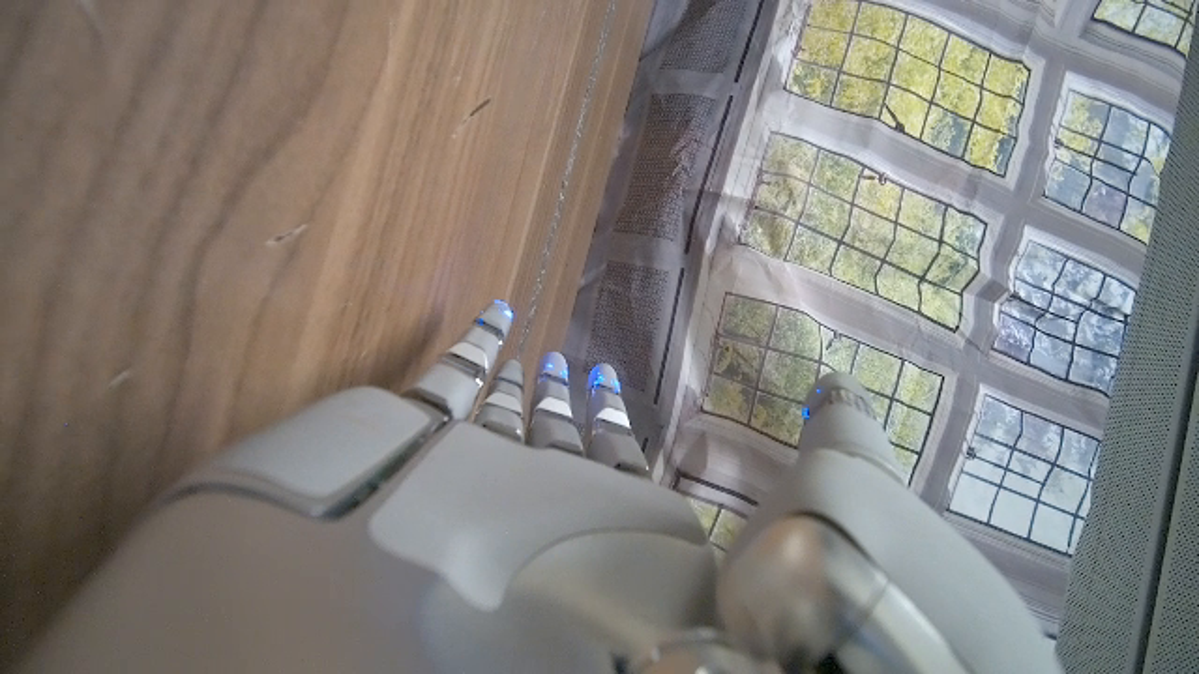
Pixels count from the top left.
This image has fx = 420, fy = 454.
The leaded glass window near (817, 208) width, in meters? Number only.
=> 0.149
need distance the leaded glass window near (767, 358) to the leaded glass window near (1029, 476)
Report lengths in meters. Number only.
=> 0.425
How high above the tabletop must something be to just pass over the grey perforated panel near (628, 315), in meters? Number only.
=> 0.116
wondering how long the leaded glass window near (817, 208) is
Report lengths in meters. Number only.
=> 0.336
